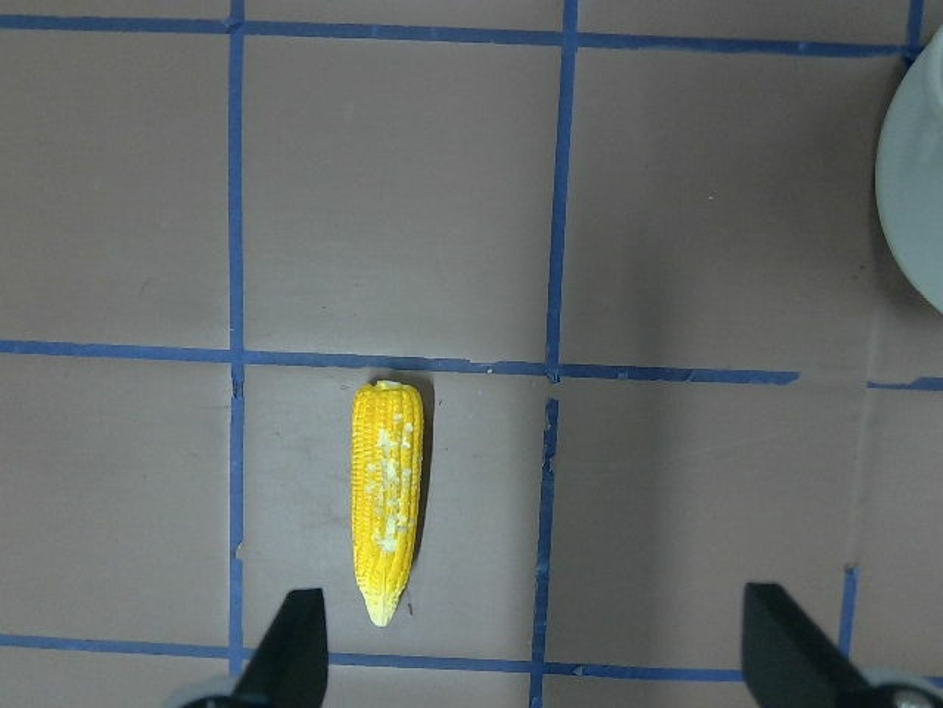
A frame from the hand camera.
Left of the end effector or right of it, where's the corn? Left
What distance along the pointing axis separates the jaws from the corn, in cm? Around 31 centimetres
